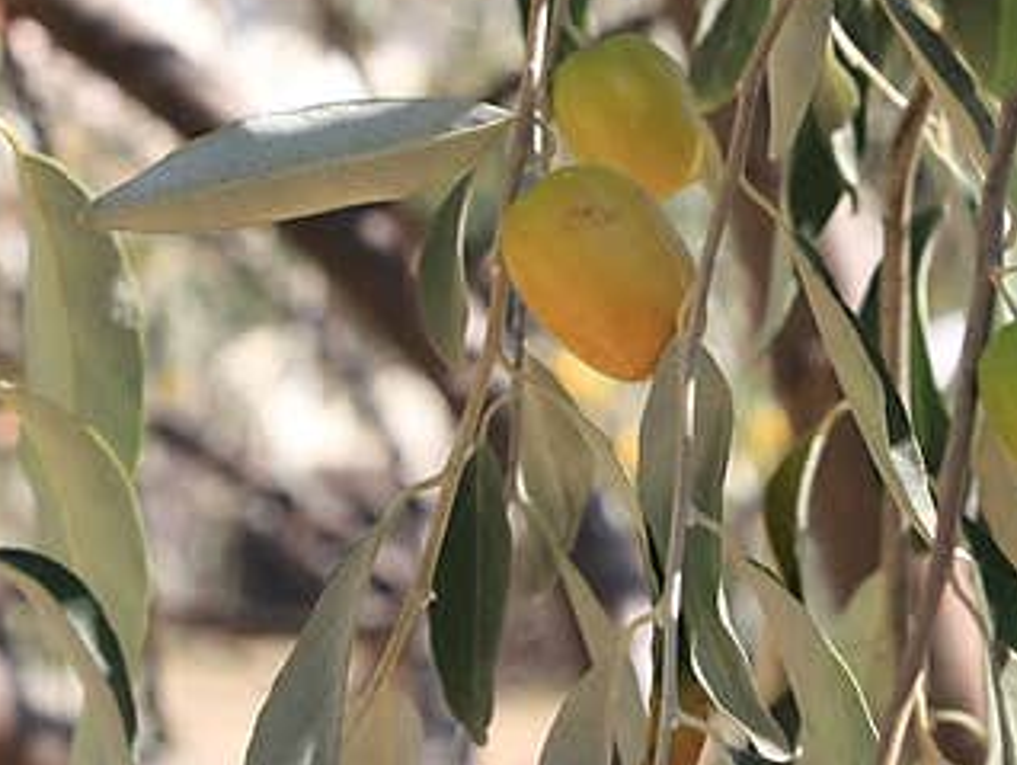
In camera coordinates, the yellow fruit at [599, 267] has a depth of 43.3 cm.
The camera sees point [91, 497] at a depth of 47.0 cm.
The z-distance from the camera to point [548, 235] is 43.3 cm.
